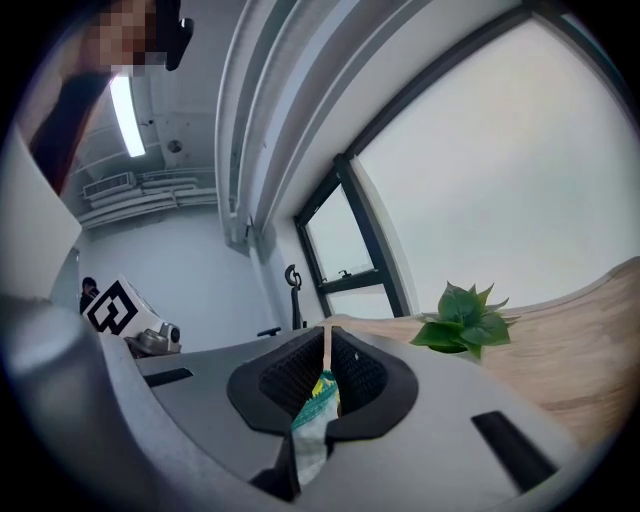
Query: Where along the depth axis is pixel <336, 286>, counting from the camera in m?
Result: 1.39 meters.
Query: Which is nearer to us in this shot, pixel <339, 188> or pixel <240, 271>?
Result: Pixel <339, 188>.
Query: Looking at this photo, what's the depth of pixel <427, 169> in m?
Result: 0.63 meters.
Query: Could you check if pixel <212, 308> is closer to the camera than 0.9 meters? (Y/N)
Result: N.
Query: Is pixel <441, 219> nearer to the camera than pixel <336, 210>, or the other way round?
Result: Pixel <441, 219>.
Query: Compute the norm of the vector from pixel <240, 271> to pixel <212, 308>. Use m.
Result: 0.69 meters.
